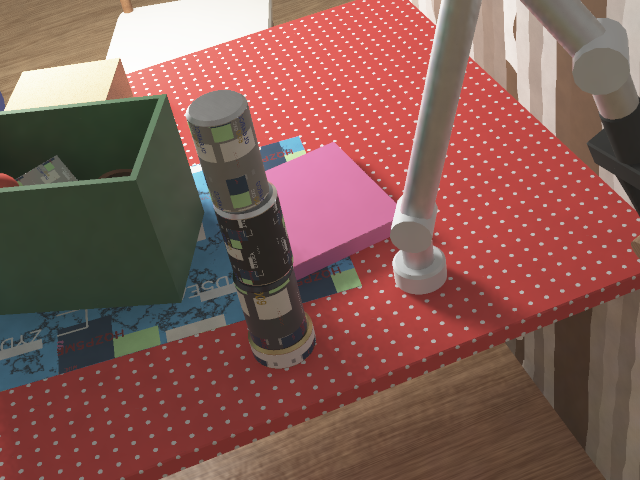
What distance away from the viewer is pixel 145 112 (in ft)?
4.283

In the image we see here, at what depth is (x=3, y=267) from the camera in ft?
4.147

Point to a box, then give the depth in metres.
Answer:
(329, 208), 1.348 metres

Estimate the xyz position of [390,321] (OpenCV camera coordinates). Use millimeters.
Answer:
(92, 107, 1195)

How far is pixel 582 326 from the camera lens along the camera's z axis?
1594 mm

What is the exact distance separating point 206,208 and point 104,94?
31.9cm

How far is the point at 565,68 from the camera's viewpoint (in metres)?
1.329

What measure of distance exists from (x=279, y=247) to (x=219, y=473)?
0.988 m

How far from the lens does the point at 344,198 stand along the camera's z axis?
136.0 cm

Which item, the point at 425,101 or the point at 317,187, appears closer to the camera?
the point at 425,101

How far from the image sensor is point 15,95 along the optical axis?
64.56 inches

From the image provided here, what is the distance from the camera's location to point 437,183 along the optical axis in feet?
3.667

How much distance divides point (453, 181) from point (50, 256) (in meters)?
0.602

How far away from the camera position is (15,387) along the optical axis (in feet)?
3.988

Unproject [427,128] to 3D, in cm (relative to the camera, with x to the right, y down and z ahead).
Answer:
(12.5, -12.9, 105.5)

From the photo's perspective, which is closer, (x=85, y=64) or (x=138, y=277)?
(x=138, y=277)

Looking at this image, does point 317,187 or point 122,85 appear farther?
point 122,85

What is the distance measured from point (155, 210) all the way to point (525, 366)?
104.6 centimetres
